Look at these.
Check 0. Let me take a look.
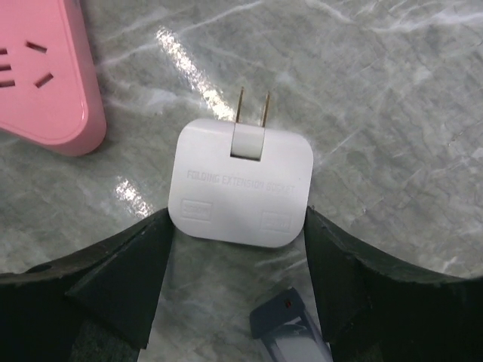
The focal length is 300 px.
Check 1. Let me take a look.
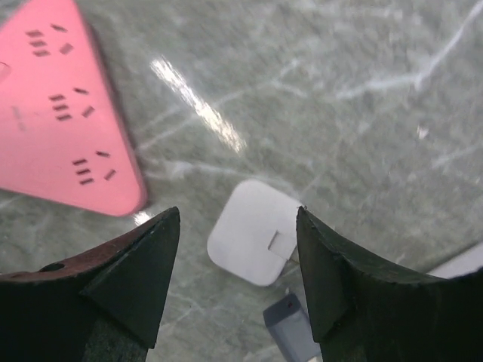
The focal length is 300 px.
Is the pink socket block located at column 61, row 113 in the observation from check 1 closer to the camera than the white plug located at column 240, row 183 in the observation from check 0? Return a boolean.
False
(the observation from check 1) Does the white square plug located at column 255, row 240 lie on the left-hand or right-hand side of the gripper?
Right.
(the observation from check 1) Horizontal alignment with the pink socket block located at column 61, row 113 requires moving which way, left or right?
Left.
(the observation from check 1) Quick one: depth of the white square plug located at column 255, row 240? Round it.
20 cm.
